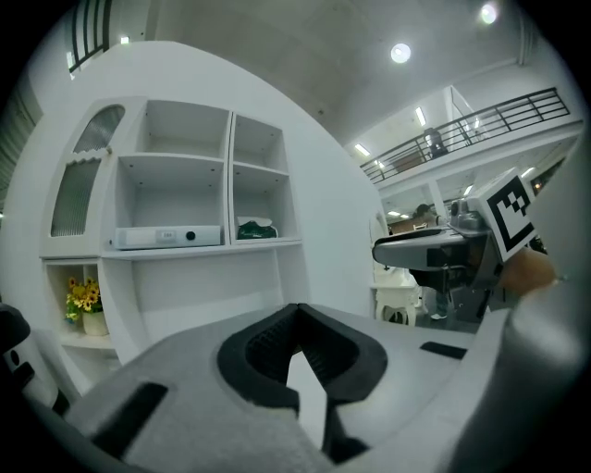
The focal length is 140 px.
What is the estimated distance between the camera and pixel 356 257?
4.185 feet

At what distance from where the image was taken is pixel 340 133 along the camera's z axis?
11.702ft

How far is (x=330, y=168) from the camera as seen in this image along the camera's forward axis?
1309 mm

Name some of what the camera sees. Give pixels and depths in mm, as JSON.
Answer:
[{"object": "tissue pack", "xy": [256, 230], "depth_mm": 545}]

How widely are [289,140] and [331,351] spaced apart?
1289 mm

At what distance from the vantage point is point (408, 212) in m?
4.186

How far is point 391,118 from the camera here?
2790 millimetres

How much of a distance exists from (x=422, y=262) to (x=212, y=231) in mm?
470

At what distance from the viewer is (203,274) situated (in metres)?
0.551

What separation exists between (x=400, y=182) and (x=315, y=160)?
353.9 cm

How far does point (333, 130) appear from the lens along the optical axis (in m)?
3.567

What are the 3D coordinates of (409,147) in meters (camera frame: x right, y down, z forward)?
(3.215, -2.520, 2.887)

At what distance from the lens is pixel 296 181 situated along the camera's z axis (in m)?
0.965

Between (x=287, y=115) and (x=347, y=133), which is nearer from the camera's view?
(x=287, y=115)

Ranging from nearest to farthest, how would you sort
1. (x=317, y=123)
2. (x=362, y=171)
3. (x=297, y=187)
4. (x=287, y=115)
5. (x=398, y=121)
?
(x=297, y=187), (x=287, y=115), (x=317, y=123), (x=362, y=171), (x=398, y=121)

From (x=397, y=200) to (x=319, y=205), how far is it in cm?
416.0

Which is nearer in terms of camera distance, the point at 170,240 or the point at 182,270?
the point at 170,240

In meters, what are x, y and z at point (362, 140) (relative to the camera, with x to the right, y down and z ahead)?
(2.051, -2.978, 3.563)
